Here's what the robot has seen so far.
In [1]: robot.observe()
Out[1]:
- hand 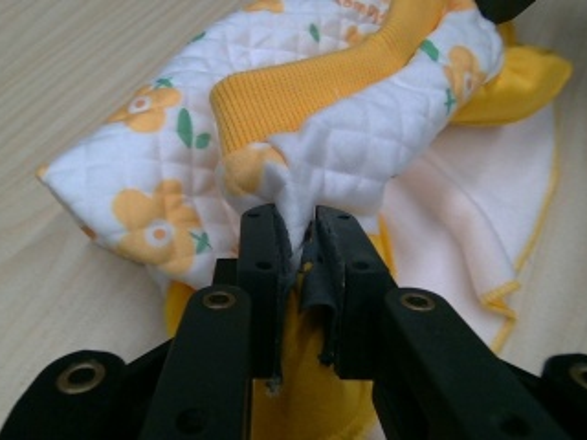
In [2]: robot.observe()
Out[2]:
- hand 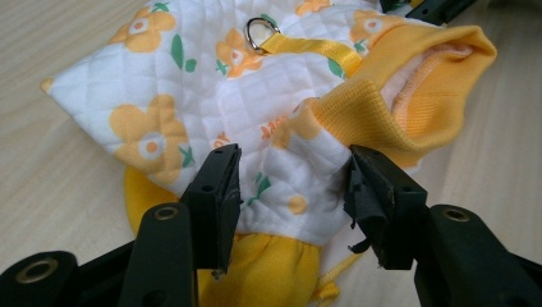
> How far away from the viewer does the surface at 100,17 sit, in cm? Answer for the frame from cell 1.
22 centimeters
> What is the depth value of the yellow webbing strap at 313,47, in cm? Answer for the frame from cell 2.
13 centimeters
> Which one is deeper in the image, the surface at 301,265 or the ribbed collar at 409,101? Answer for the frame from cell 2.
the ribbed collar at 409,101
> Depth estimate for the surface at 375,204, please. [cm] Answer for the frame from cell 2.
8 centimeters
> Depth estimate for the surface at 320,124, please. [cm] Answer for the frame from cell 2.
9 centimeters
